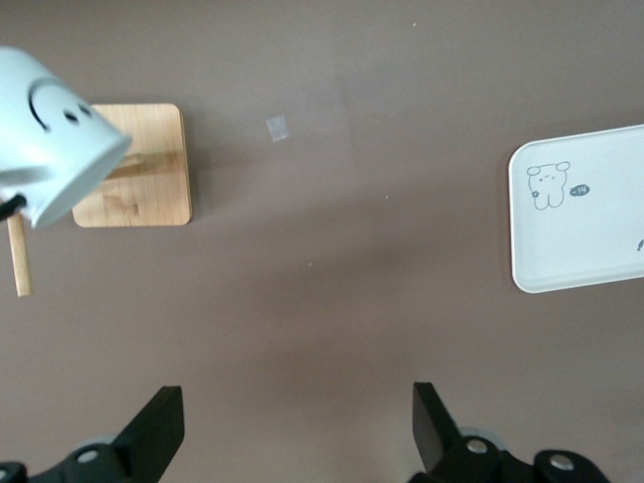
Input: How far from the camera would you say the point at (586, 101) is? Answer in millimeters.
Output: 514 mm
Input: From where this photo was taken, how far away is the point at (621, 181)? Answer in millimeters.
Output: 540 mm
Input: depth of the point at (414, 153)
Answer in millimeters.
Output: 527 mm
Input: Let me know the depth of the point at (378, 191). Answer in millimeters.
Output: 539 mm
